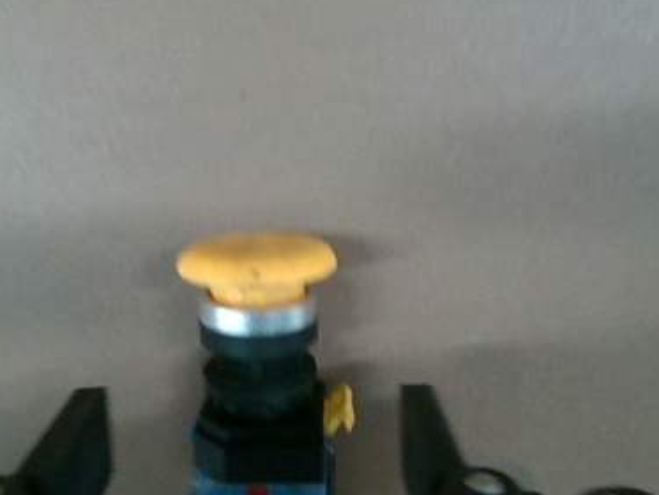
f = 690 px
Prompt: Give me the in-plane correction for aiming the gripper at the button at <258, 266>. In millimeters, please. A rough figure will do. Answer in a sentence.
Response: Relative to where the gripper currently aims, the button at <258, 266> lies 2 mm to the right and 37 mm up.

